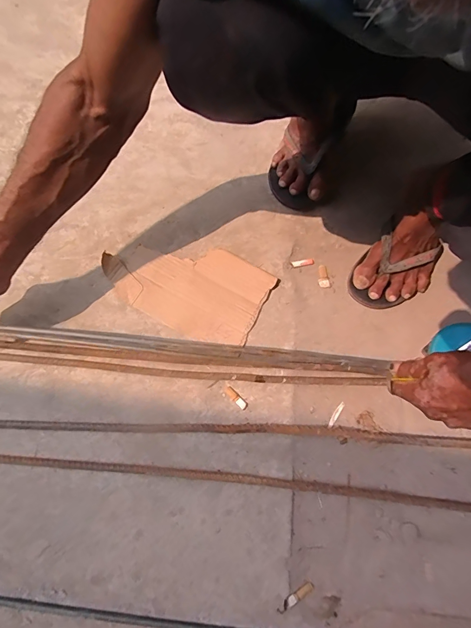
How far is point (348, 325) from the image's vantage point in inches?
23.47

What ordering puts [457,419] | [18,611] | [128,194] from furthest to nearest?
[128,194] → [18,611] → [457,419]

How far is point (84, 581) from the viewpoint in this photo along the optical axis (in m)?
0.490

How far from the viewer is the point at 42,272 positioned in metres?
0.605

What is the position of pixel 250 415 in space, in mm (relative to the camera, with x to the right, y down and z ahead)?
(22, 152, 545)

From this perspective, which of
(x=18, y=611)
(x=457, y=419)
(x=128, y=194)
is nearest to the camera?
(x=457, y=419)

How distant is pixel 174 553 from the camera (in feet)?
1.631

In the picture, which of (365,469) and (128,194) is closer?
(365,469)

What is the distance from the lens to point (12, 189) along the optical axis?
41.2cm

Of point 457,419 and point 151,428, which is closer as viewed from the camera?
point 457,419

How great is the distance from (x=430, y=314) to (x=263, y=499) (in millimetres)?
394

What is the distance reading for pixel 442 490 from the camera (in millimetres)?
526

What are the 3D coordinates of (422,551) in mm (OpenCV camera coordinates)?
(263, 333, 508)

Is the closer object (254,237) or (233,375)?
(233,375)

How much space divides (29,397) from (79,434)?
0.100 metres

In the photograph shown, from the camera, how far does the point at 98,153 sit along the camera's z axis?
414 mm

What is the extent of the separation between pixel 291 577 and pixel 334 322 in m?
0.373

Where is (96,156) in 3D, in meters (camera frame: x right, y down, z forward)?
(-0.159, -0.180, 0.415)

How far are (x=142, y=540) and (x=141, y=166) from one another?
1.979ft

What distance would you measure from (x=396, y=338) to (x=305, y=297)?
160 mm

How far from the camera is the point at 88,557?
49.6 centimetres

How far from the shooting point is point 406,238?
561mm

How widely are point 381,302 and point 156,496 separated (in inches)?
17.72
